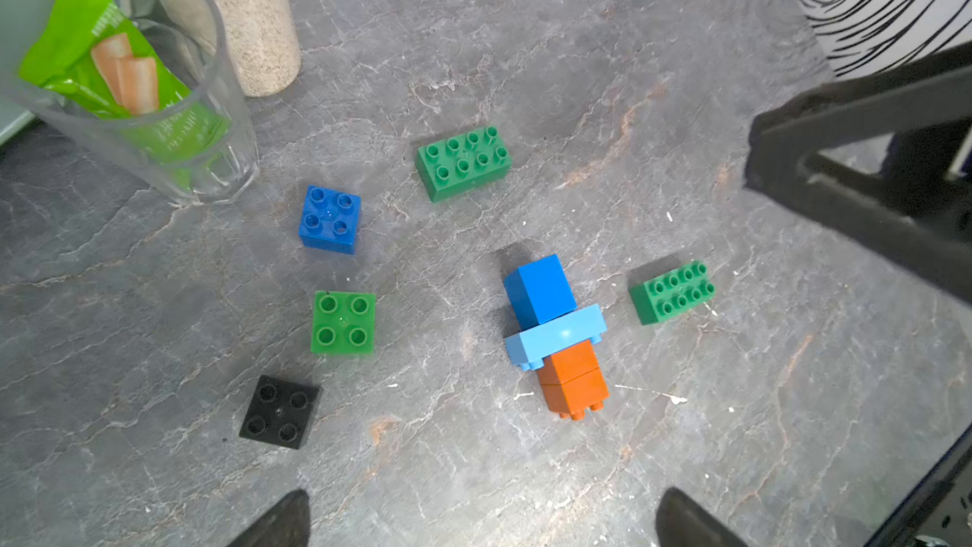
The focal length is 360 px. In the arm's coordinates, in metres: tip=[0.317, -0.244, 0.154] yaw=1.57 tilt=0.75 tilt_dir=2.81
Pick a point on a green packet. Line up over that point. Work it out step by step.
Green packet: pixel (91, 60)
Where the gripper would land: (414, 438)
Error right in the image ≈ -0.154 m
Error up in the image ≈ 0.159 m
Image right, in the arm's axes = (cos(yaw), sin(yaw)) = (cos(1.57), sin(1.57)) = (0.001, 1.000)
Image up, in the arm's axes = (-sin(yaw), cos(yaw)) = (-1.000, 0.001)
Move = error right × image right + error up × image up = -0.154 × (0.001, 1.000) + 0.159 × (-1.000, 0.001) = (-0.159, -0.154) m
Target = tip + move = (0.317, -0.244) + (-0.159, -0.154) = (0.158, -0.398) m
Distance to move = √((-0.159)² + (-0.154)²) = 0.221 m
Lined up before the move (within 0.02 m)? 0.221 ≥ 0.02, so no
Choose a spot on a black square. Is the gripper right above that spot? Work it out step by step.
Black square: pixel (281, 406)
Where the gripper would land: (414, 438)
Error right in the image ≈ -0.075 m
Error up in the image ≈ 0.020 m
Image right, in the arm's axes = (cos(yaw), sin(yaw)) = (cos(1.57), sin(1.57)) = (0.001, 1.000)
Image up, in the arm's axes = (-sin(yaw), cos(yaw)) = (-1.000, 0.001)
Move = error right × image right + error up × image up = -0.075 × (0.001, 1.000) + 0.020 × (-1.000, 0.001) = (-0.020, -0.075) m
Target = tip + move = (0.317, -0.244) + (-0.020, -0.075) = (0.297, -0.319) m
Distance to move = √((-0.020)² + (-0.075)²) = 0.078 m
Lined up (within 0.02 m)? 0.078 ≥ 0.02, so no
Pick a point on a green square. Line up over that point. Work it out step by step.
Green square: pixel (342, 312)
Where the gripper would land: (414, 438)
Error right in the image ≈ -0.046 m
Error up in the image ≈ 0.067 m
Image right, in the arm's axes = (cos(yaw), sin(yaw)) = (cos(1.57), sin(1.57)) = (0.001, 1.000)
Image up, in the arm's axes = (-sin(yaw), cos(yaw)) = (-1.000, 0.001)
Move = error right × image right + error up × image up = -0.046 × (0.001, 1.000) + 0.067 × (-1.000, 0.001) = (-0.067, -0.046) m
Target = tip + move = (0.317, -0.244) + (-0.067, -0.046) = (0.250, -0.290) m
Distance to move = √((-0.067)² + (-0.046)²) = 0.081 m
Lined up before the move (within 0.02 m)? 0.081 ≥ 0.02, so no
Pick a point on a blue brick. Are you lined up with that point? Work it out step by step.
Blue brick: pixel (536, 285)
Where the gripper would land: (414, 438)
Error right in the image ≈ 0.074 m
Error up in the image ≈ 0.092 m
Image right, in the arm's axes = (cos(yaw), sin(yaw)) = (cos(1.57), sin(1.57)) = (0.001, 1.000)
Image up, in the arm's axes = (-sin(yaw), cos(yaw)) = (-1.000, 0.001)
Move = error right × image right + error up × image up = 0.074 × (0.001, 1.000) + 0.092 × (-1.000, 0.001) = (-0.092, 0.074) m
Target = tip + move = (0.317, -0.244) + (-0.092, 0.074) = (0.225, -0.170) m
Distance to move = √((-0.092)² + 0.074²) = 0.118 m
Lined up (within 0.02 m)? 0.118 ≥ 0.02, so no
